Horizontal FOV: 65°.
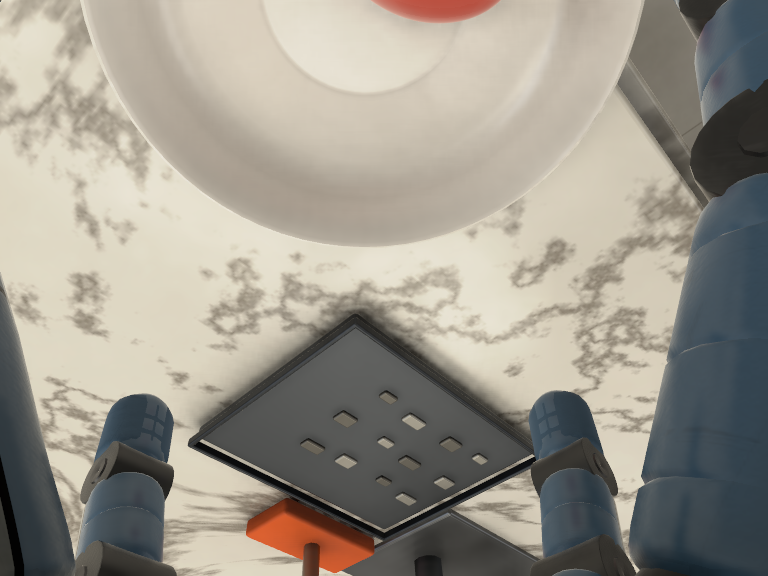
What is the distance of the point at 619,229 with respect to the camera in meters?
0.377

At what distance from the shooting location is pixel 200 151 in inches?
11.24

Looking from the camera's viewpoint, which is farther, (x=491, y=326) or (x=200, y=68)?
(x=491, y=326)

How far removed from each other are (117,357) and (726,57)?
1.429ft

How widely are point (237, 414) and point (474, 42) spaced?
0.317 meters

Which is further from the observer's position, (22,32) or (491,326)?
(491,326)

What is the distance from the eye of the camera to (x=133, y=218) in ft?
1.173

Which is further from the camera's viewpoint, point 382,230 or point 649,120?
point 649,120

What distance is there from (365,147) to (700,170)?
0.262 metres

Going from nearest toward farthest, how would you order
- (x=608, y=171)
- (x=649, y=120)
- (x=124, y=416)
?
(x=124, y=416) → (x=608, y=171) → (x=649, y=120)

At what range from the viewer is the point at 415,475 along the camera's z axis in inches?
20.68

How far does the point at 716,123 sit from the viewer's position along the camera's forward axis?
0.068m

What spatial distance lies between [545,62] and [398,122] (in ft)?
0.253

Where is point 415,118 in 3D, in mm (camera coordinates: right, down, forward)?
(16, -88, 310)

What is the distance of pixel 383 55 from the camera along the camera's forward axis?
0.966 ft

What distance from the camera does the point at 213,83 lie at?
288 mm

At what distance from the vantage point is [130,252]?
0.373 meters

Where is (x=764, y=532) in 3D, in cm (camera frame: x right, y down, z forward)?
(2.7, 1.7, 4.3)

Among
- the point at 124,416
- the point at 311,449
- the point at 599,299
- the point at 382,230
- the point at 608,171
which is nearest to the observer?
the point at 124,416

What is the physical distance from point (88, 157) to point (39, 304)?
125 millimetres

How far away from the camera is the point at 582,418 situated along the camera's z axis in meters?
0.167

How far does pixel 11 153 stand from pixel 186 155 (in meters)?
0.122

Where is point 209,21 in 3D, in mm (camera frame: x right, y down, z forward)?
(-79, -121, 273)
